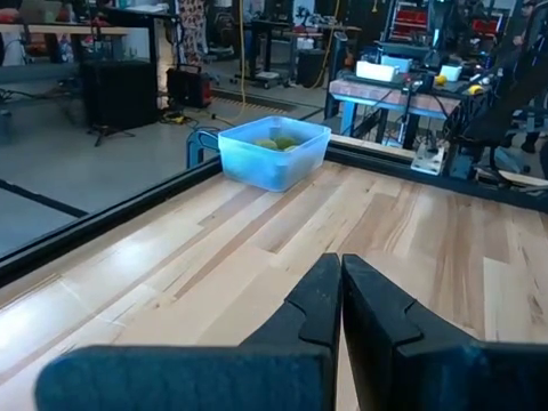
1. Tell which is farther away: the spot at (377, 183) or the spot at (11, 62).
spot at (11, 62)
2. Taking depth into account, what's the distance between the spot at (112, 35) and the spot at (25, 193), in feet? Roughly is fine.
7
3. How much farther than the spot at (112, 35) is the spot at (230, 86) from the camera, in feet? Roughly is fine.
6
